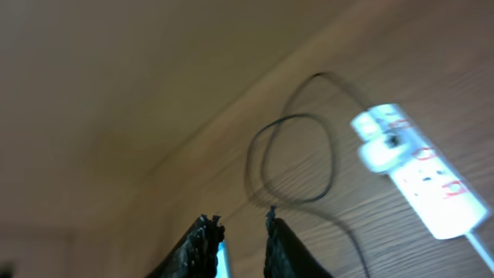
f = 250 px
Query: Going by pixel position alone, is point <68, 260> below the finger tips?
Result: Yes.
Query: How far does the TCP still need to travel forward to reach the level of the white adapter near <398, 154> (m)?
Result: About 0.228 meters along the axis.
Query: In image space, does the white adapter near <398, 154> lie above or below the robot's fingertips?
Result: In the image, the white adapter near <398, 154> is above the robot's fingertips.
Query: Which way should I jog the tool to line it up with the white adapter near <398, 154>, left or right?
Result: The answer is right.
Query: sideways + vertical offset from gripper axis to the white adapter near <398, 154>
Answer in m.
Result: Shift 0.207 meters right and 0.089 meters down.
